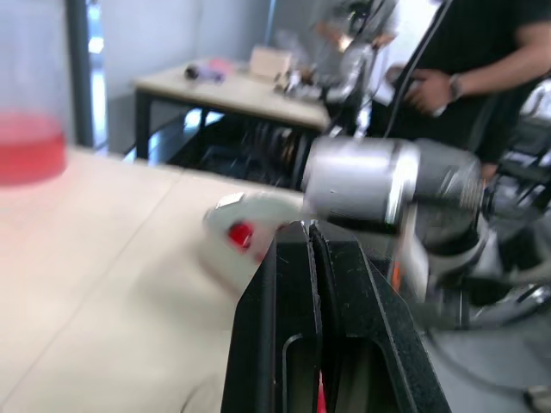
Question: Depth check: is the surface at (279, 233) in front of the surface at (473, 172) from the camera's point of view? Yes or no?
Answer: yes

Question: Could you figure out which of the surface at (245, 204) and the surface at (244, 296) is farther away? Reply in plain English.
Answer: The surface at (245, 204).

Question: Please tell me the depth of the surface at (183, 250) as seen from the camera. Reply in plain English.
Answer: About 46.8 centimeters from the camera.

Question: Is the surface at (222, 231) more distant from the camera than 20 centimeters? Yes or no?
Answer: yes

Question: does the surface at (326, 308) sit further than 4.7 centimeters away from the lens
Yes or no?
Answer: yes

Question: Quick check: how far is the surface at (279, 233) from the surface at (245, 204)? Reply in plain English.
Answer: My estimate is 41.2 centimeters.

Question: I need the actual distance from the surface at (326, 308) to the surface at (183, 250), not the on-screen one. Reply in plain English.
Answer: Straight line: 43.1 centimeters.

